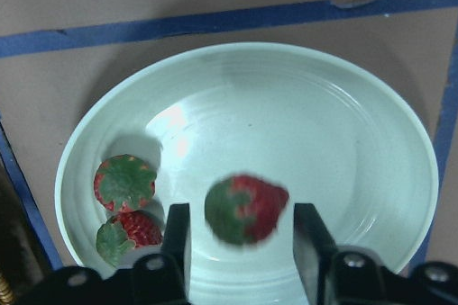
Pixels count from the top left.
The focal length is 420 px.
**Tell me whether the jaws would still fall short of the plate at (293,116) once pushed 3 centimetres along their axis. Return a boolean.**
True

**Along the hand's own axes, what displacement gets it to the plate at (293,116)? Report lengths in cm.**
It's 2.7 centimetres right, 3.1 centimetres up and 6.0 centimetres forward in the gripper's frame.

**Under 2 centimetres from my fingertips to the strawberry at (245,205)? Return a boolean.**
True

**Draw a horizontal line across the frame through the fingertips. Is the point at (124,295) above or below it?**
The point at (124,295) appears below the fingertips in the frame.

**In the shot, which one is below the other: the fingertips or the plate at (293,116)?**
In the shot, the fingertips are below the plate at (293,116).

